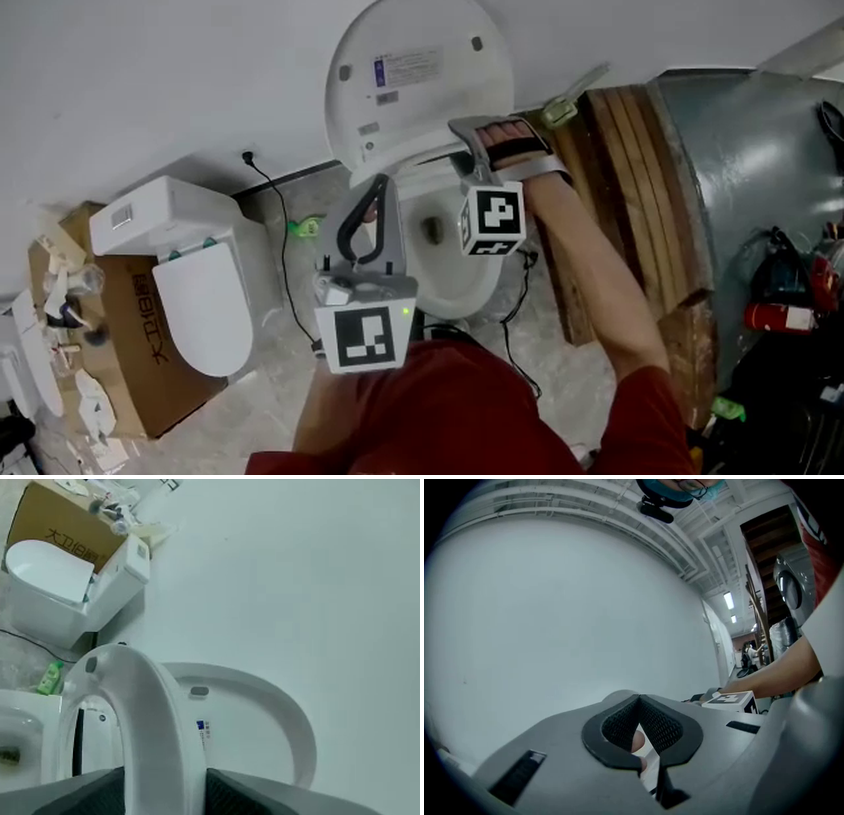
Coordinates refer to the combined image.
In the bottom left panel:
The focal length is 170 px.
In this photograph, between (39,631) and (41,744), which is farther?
(39,631)

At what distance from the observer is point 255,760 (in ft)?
0.862

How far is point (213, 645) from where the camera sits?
49.3cm

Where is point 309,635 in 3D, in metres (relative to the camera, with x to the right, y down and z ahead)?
(0.217, -0.031, 0.369)

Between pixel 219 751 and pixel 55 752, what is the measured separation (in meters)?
0.437

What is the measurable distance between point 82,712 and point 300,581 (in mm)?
695

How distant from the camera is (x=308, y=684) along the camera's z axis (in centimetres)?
32.7

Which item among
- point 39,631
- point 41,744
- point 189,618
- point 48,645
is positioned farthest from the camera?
point 48,645

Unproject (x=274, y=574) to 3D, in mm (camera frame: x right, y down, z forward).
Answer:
(187, -211, 495)

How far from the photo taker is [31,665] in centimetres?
62.6

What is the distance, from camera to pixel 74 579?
2.246 ft

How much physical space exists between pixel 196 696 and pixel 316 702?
9.59 inches

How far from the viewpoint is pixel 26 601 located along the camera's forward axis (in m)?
0.520

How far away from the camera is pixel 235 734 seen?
0.974 feet

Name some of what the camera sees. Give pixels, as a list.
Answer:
- raised seat (144,724)

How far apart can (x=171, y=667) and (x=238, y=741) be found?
20.6cm

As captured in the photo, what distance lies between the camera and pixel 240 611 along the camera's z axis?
0.496 m

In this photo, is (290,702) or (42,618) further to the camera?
(42,618)
